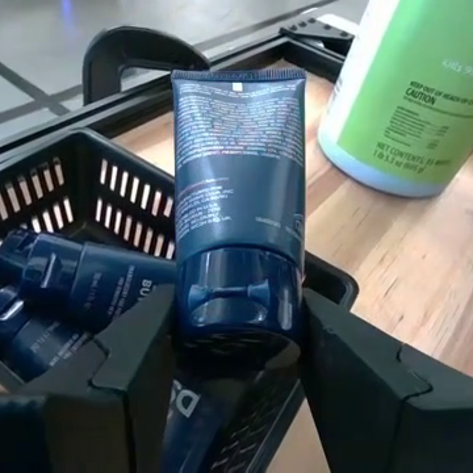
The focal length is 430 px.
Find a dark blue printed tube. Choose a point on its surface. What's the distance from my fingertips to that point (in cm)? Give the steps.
Where the fingertips would meet: at (234, 315), depth ~ 11.0 cm
Dark blue printed tube: at (239, 113), depth ~ 10.4 cm
Ahead = object depth - fingertip depth = 10.4 - 11.0 = -0.6 cm
Right of the fingertips ~ 0.1 cm
Down from the fingertips ~ -5.0 cm
Distance = sqrt(ahead**2 + right**2 + down**2) = sqrt((-0.6)**2 + 0.1**2 + (-5.0)**2) = 5.0 cm
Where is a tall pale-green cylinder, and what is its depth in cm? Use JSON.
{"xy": [444, 57], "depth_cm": 23.5}
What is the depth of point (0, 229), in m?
0.192
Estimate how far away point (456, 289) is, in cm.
24.7
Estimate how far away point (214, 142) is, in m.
0.102
